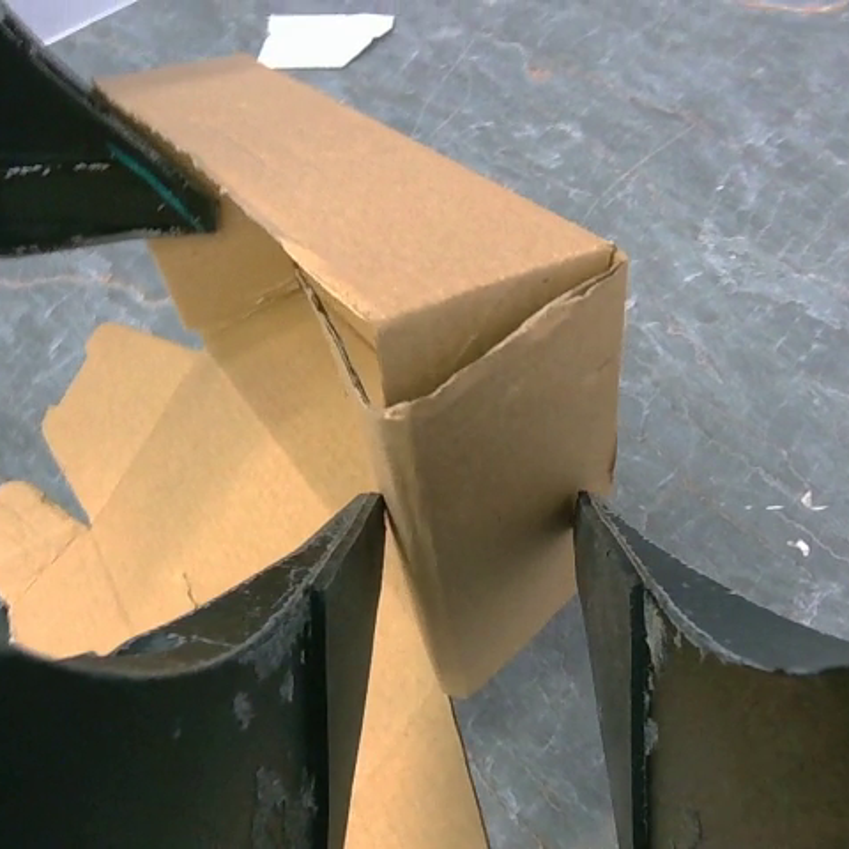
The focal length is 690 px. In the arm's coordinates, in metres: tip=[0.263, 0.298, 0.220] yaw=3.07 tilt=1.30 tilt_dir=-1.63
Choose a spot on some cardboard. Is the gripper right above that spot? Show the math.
Cardboard: at (409, 328)
Where the gripper would land: (476, 510)
Offset right in the picture ≈ -0.008 m
Offset up in the picture ≈ 0.020 m
Picture right, in the arm's axes = (cos(yaw), sin(yaw)) = (cos(3.07), sin(3.07)) = (-0.997, 0.072)
Picture up, in the arm's axes = (-sin(yaw), cos(yaw)) = (-0.072, -0.997)
Move = offset right × picture right + offset up × picture up = -0.008 × (-0.997, 0.072) + 0.020 × (-0.072, -0.997) = (0.007, -0.021) m
Target = tip + move = (0.263, 0.298) + (0.007, -0.021) = (0.270, 0.277) m
Length of the move = √(0.007² + (-0.021)²) = 0.022 m
Lined up (within 0.02 m)? 0.022 ≥ 0.02, so no
